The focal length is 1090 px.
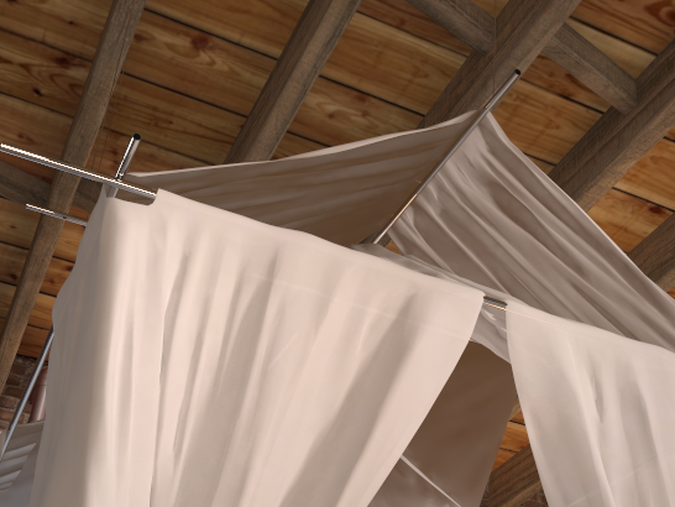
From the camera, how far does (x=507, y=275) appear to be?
124 inches

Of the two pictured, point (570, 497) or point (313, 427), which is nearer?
point (313, 427)

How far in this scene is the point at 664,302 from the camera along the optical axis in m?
2.86

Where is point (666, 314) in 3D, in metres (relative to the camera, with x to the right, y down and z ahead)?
(0.88, 0.16, 2.87)

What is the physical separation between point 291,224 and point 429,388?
0.76m

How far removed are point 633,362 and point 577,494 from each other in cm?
39

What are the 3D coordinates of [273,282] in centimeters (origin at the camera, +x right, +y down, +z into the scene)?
(-13, 6, 229)

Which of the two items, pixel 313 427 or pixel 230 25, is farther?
pixel 230 25

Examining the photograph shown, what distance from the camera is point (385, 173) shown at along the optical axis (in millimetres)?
2902

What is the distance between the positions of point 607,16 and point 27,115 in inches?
86.2

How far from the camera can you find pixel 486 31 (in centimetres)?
369

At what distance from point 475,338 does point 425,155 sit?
0.83 meters

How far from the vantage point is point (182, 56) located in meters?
4.01

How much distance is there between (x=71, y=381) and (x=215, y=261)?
0.38 metres

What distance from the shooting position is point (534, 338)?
2.52m

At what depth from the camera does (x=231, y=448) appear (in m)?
2.08

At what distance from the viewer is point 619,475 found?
2471 millimetres

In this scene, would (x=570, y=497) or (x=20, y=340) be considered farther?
(x=20, y=340)

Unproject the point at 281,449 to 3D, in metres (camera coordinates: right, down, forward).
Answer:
(-0.11, 0.38, 2.12)

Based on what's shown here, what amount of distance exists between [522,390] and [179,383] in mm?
801

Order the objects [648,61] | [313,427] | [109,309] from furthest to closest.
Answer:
[648,61] → [313,427] → [109,309]

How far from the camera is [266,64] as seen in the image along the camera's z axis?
4011 millimetres

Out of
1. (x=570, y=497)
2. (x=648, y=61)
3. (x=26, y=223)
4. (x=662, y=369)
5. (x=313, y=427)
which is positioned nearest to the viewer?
(x=313, y=427)
